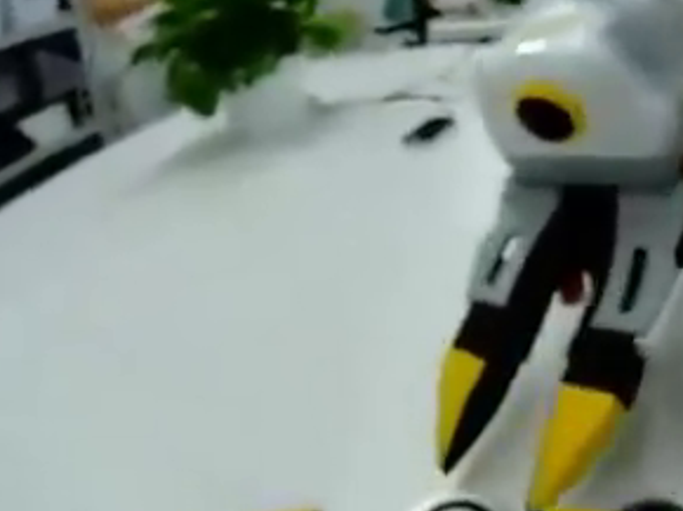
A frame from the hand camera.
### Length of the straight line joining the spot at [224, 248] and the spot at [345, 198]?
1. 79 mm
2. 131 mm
2.

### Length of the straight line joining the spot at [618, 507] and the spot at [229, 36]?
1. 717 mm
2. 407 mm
1.

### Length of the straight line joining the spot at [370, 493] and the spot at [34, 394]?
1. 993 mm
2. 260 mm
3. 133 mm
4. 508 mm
2.

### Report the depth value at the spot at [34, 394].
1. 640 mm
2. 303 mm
2.

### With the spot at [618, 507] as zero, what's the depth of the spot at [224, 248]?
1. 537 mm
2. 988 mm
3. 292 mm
3.

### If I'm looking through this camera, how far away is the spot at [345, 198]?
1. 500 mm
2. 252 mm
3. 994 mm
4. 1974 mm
1.

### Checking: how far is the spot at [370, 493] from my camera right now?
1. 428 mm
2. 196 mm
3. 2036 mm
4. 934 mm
2.

